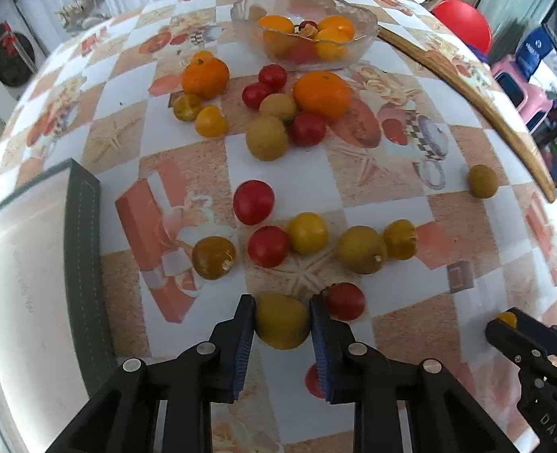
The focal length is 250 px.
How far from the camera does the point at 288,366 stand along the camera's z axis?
0.386 feet

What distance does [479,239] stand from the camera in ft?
0.464

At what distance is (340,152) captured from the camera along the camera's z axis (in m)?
0.158

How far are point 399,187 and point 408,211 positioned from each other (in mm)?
18

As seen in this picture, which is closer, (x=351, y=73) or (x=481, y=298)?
(x=481, y=298)

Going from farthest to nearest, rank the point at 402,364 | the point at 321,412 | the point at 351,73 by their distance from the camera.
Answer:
the point at 351,73 > the point at 321,412 > the point at 402,364

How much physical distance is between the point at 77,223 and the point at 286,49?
0.595 ft

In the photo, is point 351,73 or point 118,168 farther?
point 351,73

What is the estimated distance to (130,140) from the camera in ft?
0.523

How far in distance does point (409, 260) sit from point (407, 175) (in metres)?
0.060

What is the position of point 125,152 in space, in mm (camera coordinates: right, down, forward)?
(-116, -57, 156)

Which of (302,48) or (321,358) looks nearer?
(321,358)

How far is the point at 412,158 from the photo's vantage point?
0.522 ft

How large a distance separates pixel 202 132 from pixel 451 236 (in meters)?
0.182

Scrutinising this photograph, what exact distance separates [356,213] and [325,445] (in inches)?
5.70

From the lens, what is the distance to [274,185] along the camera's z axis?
149 mm

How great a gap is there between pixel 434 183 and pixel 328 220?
90 millimetres

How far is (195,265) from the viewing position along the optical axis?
0.386 ft

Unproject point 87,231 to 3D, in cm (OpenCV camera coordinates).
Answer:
(-12.1, 0.1, 12.3)

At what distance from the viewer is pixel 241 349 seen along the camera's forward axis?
84mm

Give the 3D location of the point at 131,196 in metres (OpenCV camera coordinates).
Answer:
(-0.099, -0.021, 0.145)

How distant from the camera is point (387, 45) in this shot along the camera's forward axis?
8.25 inches

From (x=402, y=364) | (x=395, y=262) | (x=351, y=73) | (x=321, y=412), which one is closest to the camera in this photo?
(x=402, y=364)
